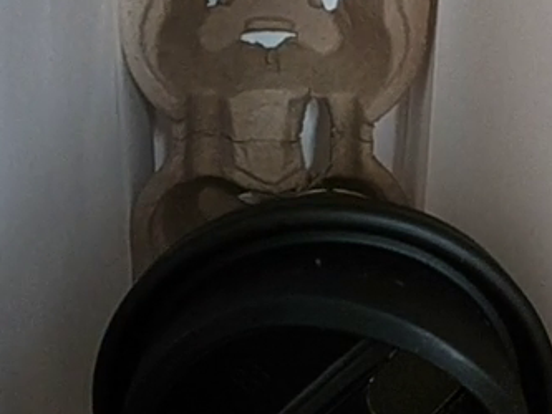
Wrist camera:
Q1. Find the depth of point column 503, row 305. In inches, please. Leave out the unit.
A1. 3.6

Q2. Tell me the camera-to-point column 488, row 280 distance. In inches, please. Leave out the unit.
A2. 3.5

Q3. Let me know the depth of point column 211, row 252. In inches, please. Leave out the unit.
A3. 3.6

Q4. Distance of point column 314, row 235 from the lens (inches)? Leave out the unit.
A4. 3.6

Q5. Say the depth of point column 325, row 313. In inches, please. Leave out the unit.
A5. 3.1

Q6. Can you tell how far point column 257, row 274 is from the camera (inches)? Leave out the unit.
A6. 3.4

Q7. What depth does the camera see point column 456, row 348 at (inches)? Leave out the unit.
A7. 3.1

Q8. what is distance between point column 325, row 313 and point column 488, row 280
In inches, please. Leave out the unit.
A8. 1.2

